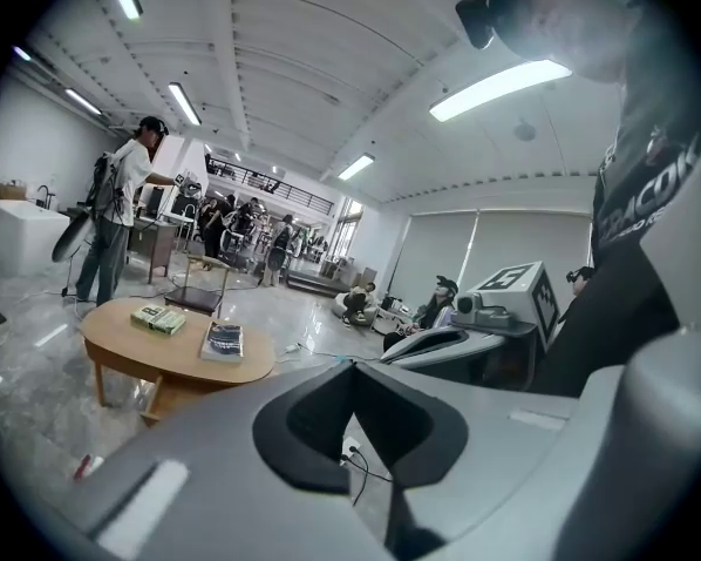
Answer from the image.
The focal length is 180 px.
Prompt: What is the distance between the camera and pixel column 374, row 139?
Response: Close to 2.252 metres.

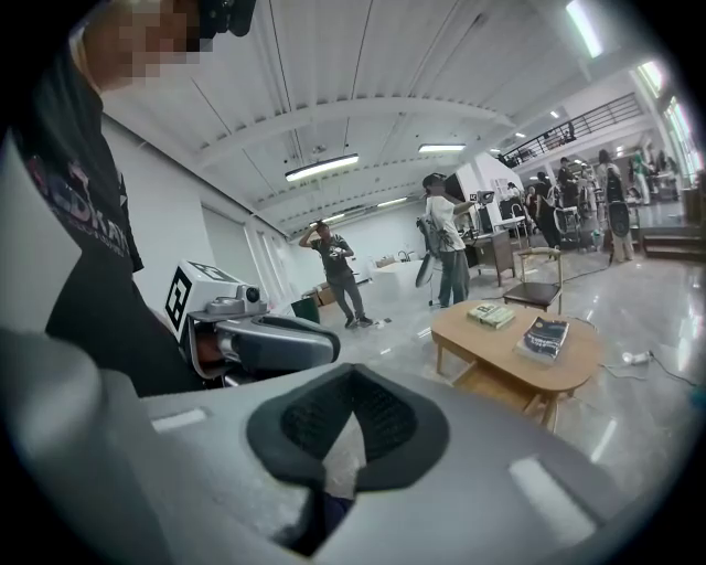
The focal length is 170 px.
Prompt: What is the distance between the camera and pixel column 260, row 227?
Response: Close to 3.756 metres.

